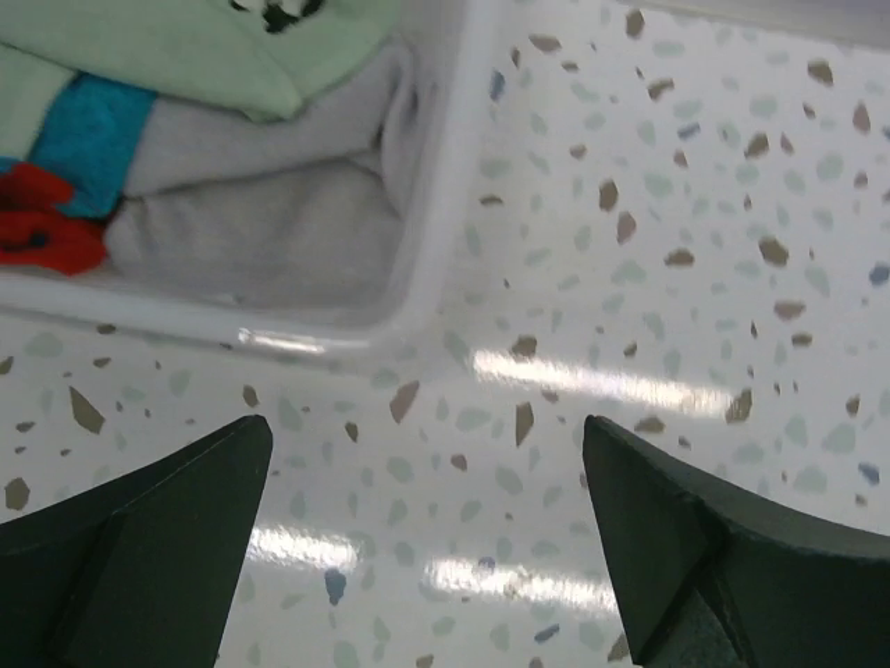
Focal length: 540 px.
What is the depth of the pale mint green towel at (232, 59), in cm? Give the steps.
Real size ≈ 15.4 cm
Edges: (46, 59), (366, 59)
Size in the image = 366 - 46 = 320 px
Distance = focal length * real size / size in the image = 540 * 15.4 / 320 = 26.0 cm
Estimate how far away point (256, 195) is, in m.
0.303
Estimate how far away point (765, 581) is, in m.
0.064
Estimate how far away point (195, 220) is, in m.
0.296
